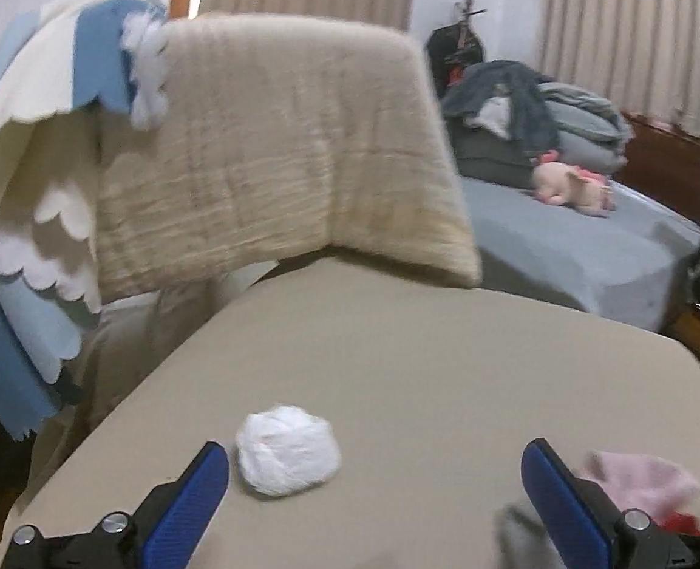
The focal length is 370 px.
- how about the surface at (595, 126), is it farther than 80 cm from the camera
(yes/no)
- yes
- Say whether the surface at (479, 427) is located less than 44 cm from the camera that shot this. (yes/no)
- yes
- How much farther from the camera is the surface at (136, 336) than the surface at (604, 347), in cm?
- approx. 76.6 cm
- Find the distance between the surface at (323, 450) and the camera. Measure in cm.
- approx. 20.0 cm
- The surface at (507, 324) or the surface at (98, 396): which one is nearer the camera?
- the surface at (507, 324)
